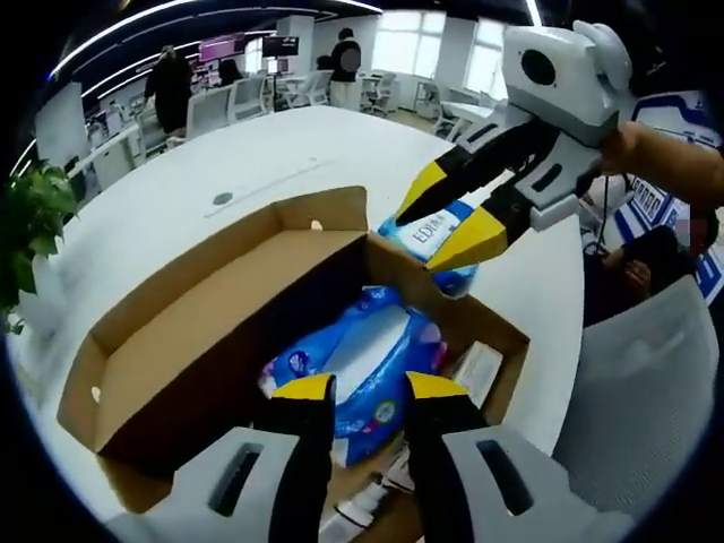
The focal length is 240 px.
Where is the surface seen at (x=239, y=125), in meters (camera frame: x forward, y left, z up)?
(0.689, 0.499, 0.546)

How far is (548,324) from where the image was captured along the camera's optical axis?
253 millimetres

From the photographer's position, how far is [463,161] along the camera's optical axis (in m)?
0.134

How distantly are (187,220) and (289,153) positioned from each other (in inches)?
11.36

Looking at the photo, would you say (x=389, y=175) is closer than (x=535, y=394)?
No

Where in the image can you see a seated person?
[661, 256]

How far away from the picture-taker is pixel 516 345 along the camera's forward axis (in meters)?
0.145

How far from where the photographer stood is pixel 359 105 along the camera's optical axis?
10.907 feet

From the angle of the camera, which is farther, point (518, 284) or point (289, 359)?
point (518, 284)

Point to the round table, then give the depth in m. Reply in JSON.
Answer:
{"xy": [283, 147], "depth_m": 0.516}

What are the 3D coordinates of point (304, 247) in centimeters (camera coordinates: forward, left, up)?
(20.2, 5.7, 1.9)

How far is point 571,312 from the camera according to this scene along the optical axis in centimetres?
27.0

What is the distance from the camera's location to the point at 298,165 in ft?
1.468

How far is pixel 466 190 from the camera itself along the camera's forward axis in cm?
15.2

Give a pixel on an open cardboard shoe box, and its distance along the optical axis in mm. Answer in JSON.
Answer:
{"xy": [215, 328], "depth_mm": 125}

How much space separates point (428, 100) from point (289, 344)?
507.5 centimetres

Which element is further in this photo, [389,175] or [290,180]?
[389,175]

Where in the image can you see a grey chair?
(645, 396)

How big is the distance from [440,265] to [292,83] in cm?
342.8

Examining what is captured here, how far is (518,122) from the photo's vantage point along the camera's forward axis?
0.112 metres

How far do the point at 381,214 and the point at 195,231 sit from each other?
0.974 feet
